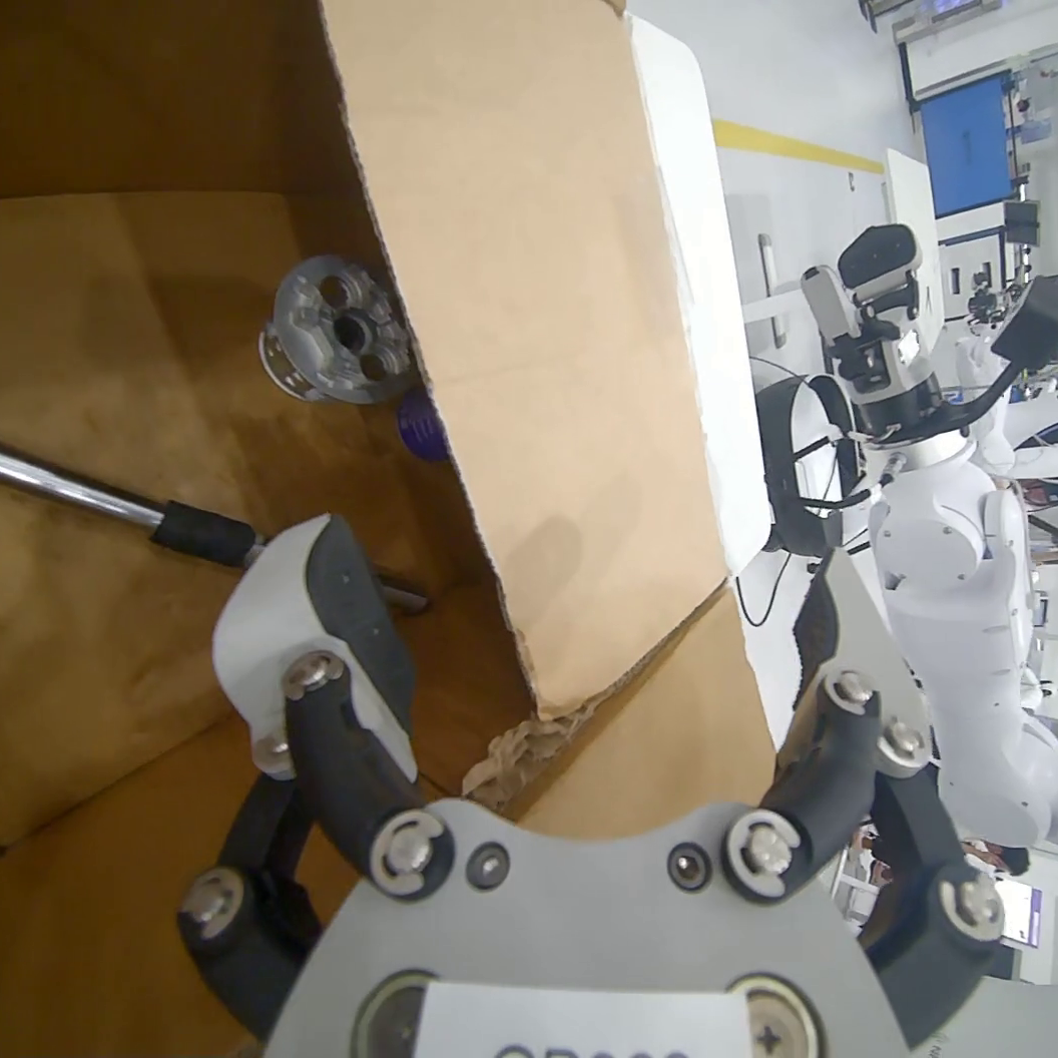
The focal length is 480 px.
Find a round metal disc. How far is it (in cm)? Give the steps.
Position in the image: (335, 329)
Edges: (334, 400), (344, 260)
Size in pixels = sqrt((344 - 334)**2 + (400 - 260)**2) = 140 px
Real size ~ 5.6 cm
Distance = focal length * real size / size in pixels = 480 * 5.6 / 140 = 19.2 cm
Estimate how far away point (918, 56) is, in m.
4.28
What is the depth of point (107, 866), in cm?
13.7
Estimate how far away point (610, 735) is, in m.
0.17
